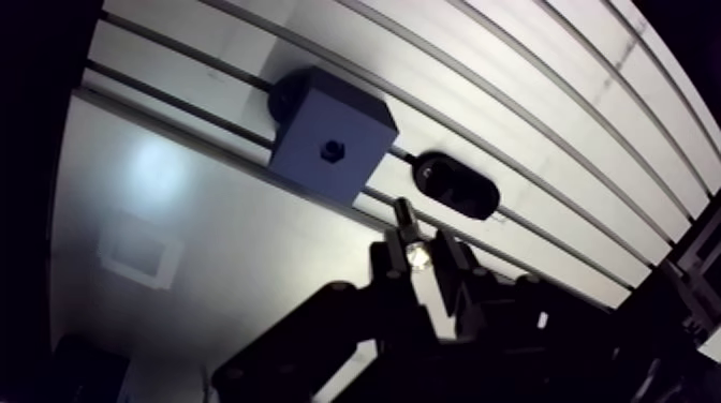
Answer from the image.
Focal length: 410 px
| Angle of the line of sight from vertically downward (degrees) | 31 degrees |
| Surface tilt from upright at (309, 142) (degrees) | 88 degrees |
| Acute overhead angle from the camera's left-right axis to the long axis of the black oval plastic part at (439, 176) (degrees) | 30 degrees |
